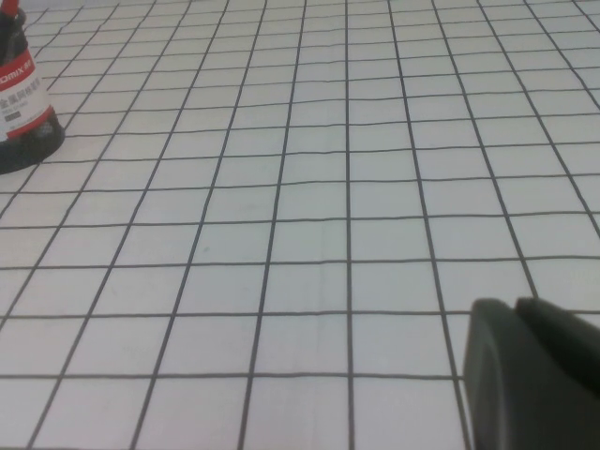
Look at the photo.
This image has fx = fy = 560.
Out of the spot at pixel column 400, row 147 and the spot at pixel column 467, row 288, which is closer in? the spot at pixel column 467, row 288
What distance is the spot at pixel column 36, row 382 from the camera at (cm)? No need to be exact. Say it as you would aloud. twenty-eight centimetres
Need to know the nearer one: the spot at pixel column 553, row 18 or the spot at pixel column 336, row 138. the spot at pixel column 336, row 138
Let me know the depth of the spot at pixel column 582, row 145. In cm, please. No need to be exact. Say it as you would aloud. forty centimetres
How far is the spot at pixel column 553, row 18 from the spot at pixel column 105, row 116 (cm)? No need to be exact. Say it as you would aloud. forty-four centimetres
